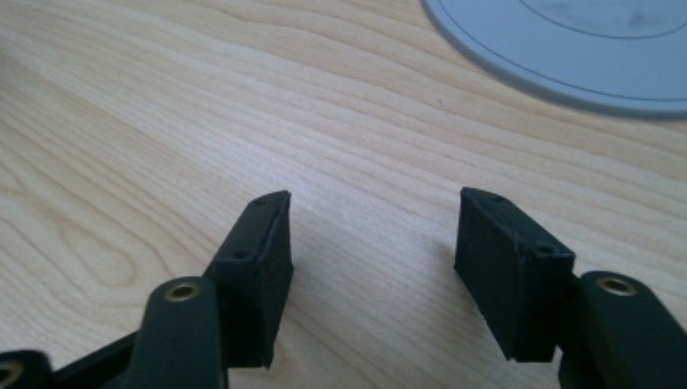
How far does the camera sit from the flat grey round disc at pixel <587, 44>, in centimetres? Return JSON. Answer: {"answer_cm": 15.7}
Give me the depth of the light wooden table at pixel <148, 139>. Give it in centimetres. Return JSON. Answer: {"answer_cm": 13.4}
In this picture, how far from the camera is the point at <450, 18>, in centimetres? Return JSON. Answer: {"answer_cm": 16.6}
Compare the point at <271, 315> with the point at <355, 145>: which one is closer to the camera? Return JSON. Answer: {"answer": "point at <271, 315>"}
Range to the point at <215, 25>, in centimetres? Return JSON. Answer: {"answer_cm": 16.7}
